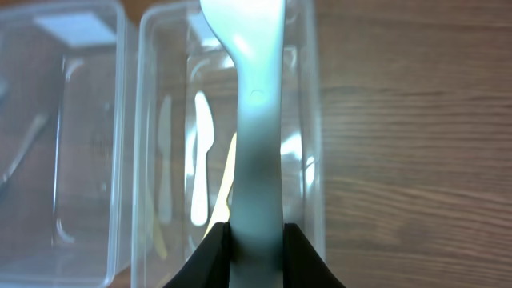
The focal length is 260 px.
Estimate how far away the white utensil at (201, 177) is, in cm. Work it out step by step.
True size ≈ 17.7 cm
Edge pixels: (200, 226), (205, 96)
Size in the image = √((205 - 200)² + (226 - 96)²) = 130 px
Distance = focal length × true size / size in the image = 260 × 17.7 / 130 = 35.4 cm
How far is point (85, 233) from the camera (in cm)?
37.3
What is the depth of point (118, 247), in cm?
36.4
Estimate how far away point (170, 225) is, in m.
0.354
